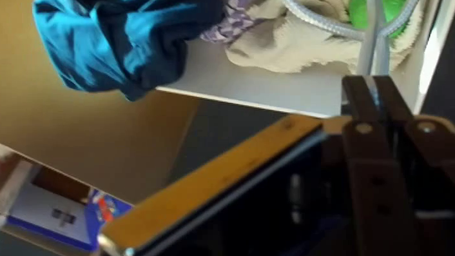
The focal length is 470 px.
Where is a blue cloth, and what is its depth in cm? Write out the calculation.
Location: (119, 11)
Opposite edges: (45, 47), (223, 5)
Size in pixels = sqrt((223 - 45)^2 + (47 - 5)^2) = 183 px
Physical size ≈ 20.0 cm
Distance = focal length * physical size / size in pixels = 470 * 20.0 / 183 = 51.4 cm
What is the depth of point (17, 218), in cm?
79.1
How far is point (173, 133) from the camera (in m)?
0.76
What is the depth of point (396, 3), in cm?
54.0
